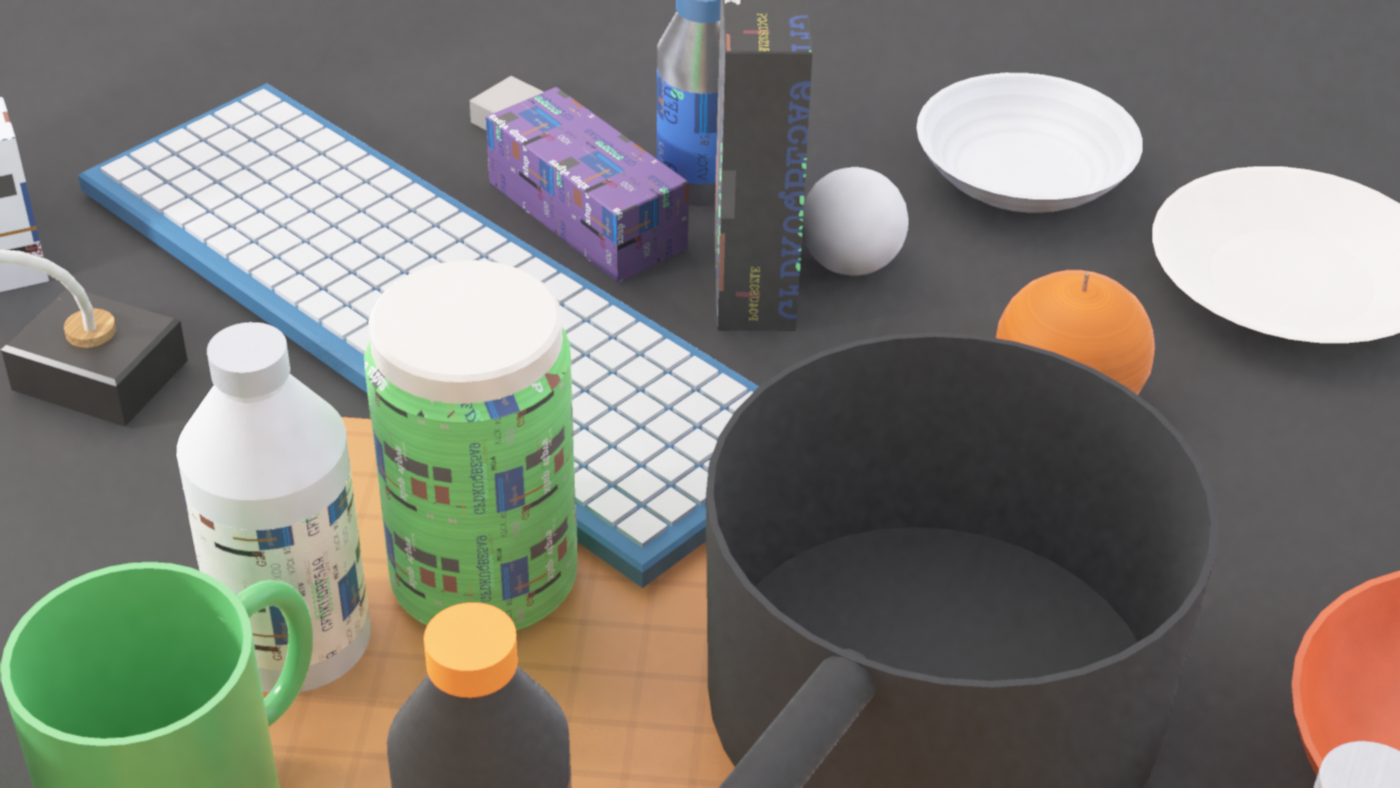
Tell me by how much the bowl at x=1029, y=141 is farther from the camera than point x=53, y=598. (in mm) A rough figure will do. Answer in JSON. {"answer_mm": 428}
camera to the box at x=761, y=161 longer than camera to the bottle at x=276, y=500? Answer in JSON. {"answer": true}
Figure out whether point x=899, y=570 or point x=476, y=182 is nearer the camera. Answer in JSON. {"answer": "point x=899, y=570"}
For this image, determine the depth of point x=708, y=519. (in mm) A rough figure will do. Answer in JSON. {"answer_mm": 822}
